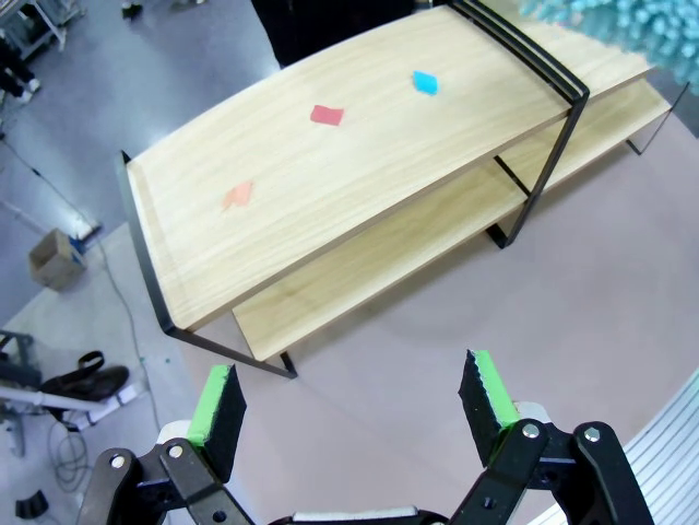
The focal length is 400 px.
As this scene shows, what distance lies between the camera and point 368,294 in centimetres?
46.1

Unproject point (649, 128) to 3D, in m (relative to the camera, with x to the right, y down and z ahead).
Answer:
(0.674, -0.315, 0.671)

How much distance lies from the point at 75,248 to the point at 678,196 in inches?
96.12

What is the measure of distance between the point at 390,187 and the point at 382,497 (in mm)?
460

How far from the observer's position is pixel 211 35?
7.413 feet

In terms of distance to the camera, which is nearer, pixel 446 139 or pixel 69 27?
pixel 446 139

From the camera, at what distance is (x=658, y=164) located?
63.9cm

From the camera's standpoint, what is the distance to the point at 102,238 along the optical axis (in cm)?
179.2

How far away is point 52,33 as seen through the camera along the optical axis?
2736 millimetres

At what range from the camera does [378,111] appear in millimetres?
328

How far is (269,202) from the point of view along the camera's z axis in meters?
0.308

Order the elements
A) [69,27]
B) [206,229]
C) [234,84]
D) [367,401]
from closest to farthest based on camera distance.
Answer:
[206,229] < [367,401] < [234,84] < [69,27]

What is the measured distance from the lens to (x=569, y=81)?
0.303m

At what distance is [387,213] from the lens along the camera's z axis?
302 millimetres

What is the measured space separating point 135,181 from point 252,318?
214mm

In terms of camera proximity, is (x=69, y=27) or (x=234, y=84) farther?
(x=69, y=27)

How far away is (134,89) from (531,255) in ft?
8.607

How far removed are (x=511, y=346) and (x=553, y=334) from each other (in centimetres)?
7.4

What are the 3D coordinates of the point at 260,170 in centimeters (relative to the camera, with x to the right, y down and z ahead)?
(-7.5, -8.3, 32.1)

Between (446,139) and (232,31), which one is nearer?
(446,139)

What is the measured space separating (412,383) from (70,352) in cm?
181.3

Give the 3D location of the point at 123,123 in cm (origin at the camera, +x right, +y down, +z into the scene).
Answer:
(-141.0, -90.6, 208.1)

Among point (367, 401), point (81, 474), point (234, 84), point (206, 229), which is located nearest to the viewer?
point (206, 229)
